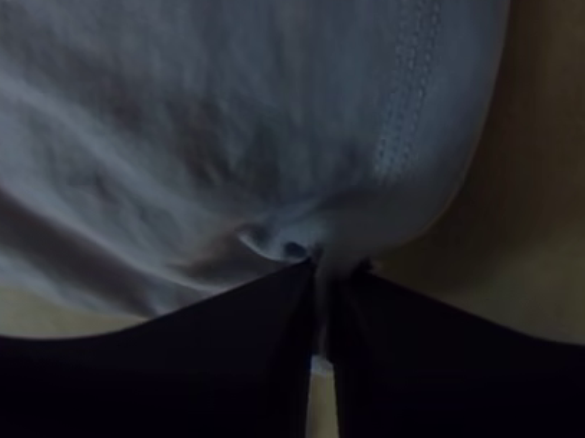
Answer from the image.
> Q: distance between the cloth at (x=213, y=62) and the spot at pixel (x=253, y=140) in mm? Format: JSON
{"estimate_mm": 17}
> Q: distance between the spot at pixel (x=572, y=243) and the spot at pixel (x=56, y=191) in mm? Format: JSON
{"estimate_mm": 123}
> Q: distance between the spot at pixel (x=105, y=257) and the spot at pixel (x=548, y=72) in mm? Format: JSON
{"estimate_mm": 112}
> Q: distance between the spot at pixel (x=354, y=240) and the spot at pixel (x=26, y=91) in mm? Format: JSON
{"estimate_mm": 76}
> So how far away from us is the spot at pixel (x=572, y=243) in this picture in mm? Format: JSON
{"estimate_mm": 104}
